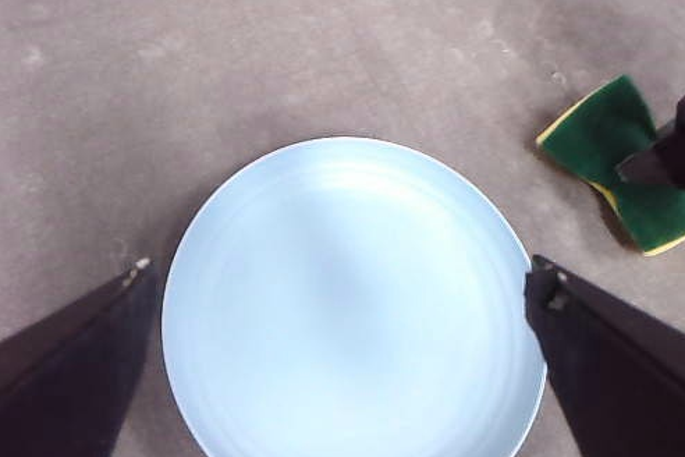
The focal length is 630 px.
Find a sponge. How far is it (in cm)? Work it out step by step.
Location: (609, 126)
Edges: (578, 104), (681, 240)
Size in the image = √((681 - 578)² + (240 - 104)²) = 171 px
Real size ≈ 10.5 cm
Distance from the camera = focal length × real size / size in the image = 630 × 10.5 / 171 = 38.7 cm
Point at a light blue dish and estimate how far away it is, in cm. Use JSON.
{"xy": [350, 344], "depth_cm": 34.2}
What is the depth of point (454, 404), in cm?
33.1
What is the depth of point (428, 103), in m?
0.435
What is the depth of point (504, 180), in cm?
41.6
